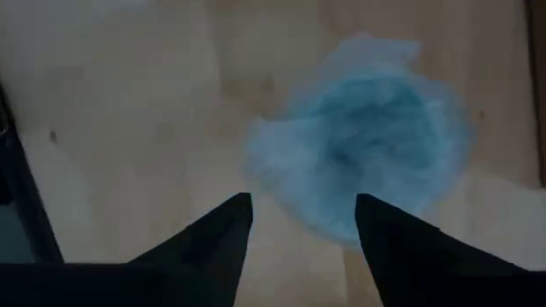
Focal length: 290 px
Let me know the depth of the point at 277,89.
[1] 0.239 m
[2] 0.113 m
1
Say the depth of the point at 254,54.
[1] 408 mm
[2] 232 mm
2
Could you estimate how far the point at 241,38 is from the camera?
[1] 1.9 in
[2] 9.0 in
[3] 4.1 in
2
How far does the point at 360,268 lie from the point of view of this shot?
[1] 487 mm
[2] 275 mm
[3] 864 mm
2
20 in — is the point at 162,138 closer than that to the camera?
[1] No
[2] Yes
2
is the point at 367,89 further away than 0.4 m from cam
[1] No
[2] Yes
1
